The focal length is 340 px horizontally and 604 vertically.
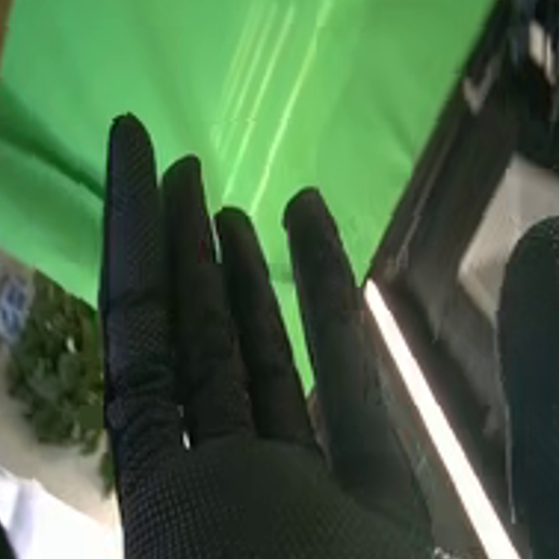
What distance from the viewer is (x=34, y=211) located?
45.38 inches

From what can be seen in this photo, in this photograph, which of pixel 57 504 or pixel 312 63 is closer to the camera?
pixel 312 63

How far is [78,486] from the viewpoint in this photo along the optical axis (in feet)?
8.226

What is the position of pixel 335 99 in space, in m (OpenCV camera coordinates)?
(0.215, -0.391, 1.277)

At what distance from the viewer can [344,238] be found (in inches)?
56.44

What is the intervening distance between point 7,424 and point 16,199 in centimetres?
183.0

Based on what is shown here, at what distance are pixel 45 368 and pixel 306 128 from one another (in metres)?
2.299

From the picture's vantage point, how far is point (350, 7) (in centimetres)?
119.2

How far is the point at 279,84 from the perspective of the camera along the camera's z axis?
123.1 centimetres

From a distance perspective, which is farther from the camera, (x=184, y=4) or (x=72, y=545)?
(x=72, y=545)

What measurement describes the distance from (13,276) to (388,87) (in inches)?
107.11

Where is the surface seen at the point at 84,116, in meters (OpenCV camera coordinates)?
(-0.681, -0.320, 1.134)

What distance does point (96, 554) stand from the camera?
2.487 meters

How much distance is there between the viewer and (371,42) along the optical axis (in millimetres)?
1235

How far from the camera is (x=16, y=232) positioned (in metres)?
1.151

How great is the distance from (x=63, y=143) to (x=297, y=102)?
0.840 metres

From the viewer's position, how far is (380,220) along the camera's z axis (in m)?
1.441

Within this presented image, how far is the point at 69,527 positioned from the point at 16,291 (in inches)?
42.25

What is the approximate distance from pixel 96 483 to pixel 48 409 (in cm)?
47.6

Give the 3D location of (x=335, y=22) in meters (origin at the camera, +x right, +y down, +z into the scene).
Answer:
(0.204, -0.528, 1.201)

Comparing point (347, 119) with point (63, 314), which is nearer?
point (347, 119)
